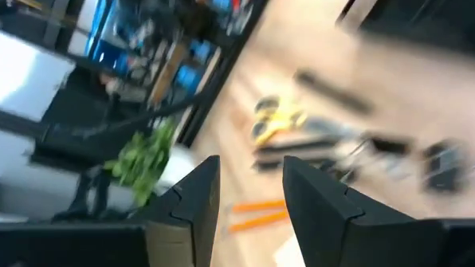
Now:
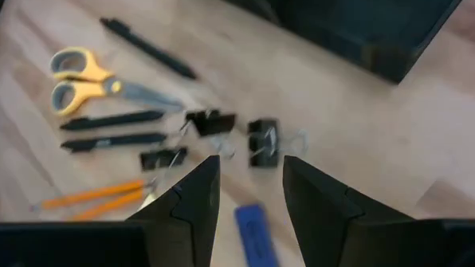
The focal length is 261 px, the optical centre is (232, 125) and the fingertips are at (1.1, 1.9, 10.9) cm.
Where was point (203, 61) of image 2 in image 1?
[382, 99]
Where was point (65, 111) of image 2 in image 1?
[258, 142]
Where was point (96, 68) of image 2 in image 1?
[285, 109]
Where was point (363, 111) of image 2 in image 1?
out of view
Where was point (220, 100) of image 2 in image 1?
[396, 130]
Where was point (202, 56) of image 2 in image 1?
[380, 94]
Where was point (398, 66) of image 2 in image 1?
out of view
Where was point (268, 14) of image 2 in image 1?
[456, 44]
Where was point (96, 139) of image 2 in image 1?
[279, 162]
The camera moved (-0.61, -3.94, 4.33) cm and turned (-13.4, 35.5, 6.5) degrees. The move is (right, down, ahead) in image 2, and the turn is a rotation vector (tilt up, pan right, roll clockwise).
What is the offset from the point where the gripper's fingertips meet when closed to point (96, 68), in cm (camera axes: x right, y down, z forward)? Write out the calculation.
Same point in image 1: (285, 109)
Lens distortion: small
Corrected for the turn = (285, 109) rotated by (13.4, -35.5, -6.5) degrees = (107, 43)
Disparity in y = 43 − 68 = -25 px
Pixels from centre = 43 − 125 = -82 px
Depth = (focal length × move down − pixels from centre × move ahead) / disparity = (261 × (-3.94) − (-82) × 4.33) / (-25) = (-1028.34 − (-355.06)) / (-25) = -673.28 / (-25) = 26.9 cm
Right of the camera ≈ -14.1 cm
Down from the camera ≈ -6.0 cm
From the fingertips = (right, down, depth) − fingertips = (-14.1, -6.0, 26.9) − (1.1, 1.9, 10.9) = (-15.2, -7.9, 16.0) cm
Between the fingers? no
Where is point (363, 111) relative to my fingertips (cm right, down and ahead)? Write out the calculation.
Same point in image 1: out of view, so can't triangulate
Depth by eye ≈ 15.7 cm
Right of the camera = (x − centre x) × depth / focal length = (363 − 232) × 15.7 / 261 = 7.9 cm
Down from the camera = (y − centre y) × depth / focal length = (111 − 125) × 15.7 / 261 = -0.8 cm
From the fingertips = (right, down, depth) − fingertips = (7.9, -0.8, 15.7) − (1.1, 1.9, 10.9) = (6.8, -2.7, 4.8) cm
Between the fingers? no
